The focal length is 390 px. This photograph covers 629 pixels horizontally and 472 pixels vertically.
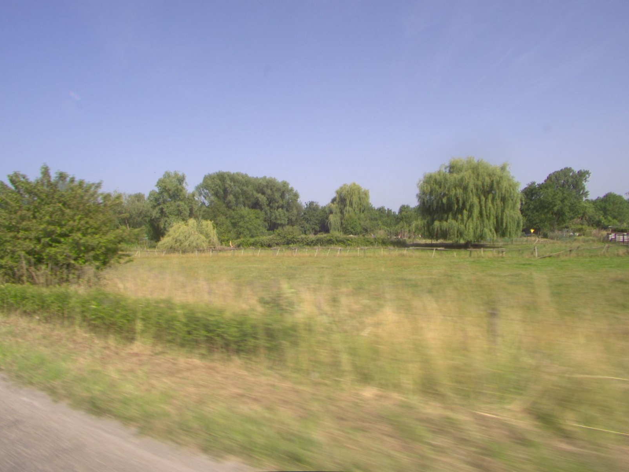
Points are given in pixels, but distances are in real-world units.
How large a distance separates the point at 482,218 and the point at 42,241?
55.0 m

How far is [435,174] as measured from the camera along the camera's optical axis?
195 ft

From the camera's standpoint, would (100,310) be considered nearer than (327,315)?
Yes

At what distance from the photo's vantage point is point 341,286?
21.9 meters

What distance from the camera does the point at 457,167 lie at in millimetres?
59684

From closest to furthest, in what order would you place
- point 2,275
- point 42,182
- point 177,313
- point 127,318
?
point 177,313
point 127,318
point 2,275
point 42,182

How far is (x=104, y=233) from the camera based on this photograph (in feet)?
37.0

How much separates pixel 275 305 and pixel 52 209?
23.9 ft

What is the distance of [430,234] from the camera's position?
198 feet

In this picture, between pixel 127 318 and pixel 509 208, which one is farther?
pixel 509 208

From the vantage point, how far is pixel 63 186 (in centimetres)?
1196

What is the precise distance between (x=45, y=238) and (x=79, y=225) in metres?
1.13

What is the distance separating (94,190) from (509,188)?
182ft

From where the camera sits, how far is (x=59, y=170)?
1045cm

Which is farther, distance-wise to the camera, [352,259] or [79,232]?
[352,259]

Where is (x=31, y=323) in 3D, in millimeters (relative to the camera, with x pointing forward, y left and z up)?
(7807, 5891, -1745)

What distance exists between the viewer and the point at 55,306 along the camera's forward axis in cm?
763

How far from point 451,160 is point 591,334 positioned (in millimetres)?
55117

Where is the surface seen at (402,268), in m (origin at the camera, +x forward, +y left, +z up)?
(33.19, -7.49, -2.68)

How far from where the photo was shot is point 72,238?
9646mm

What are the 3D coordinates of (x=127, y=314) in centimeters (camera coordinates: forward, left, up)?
(654, 323, -130)

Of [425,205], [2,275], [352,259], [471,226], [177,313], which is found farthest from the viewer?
[425,205]

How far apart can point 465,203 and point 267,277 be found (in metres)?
38.4
